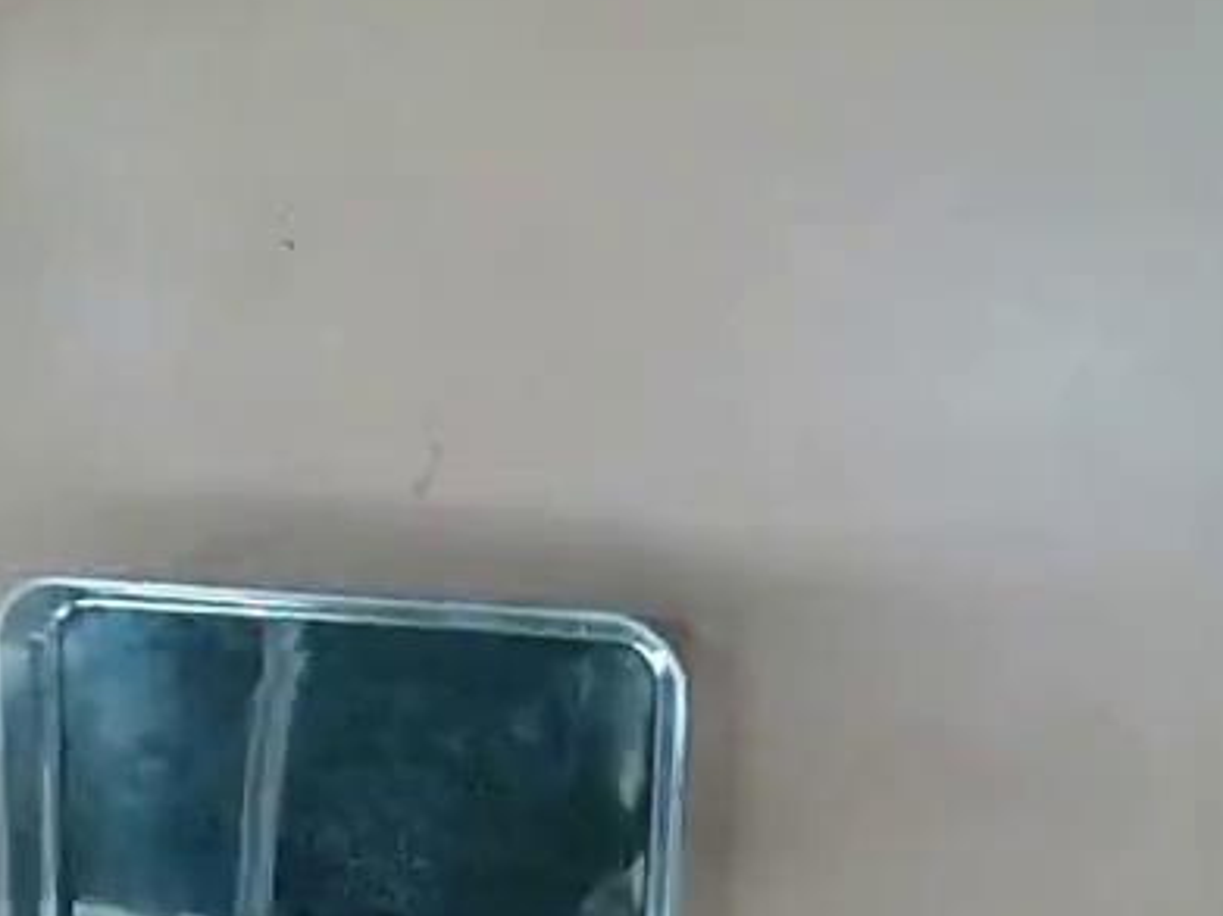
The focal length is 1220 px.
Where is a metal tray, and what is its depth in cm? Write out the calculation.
Pixel: (348, 842)
Edge pixels: (0, 853), (674, 896)
Apparent span = √((674 - 0)² + (896 - 853)²) = 675 px
Actual span ≈ 26.6 cm
Depth = focal length · actual span / apparent span = 1220 · 26.6 / 675 = 48.1 cm
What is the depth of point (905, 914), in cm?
42.9
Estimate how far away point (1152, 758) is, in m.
0.41
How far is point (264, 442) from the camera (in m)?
0.46
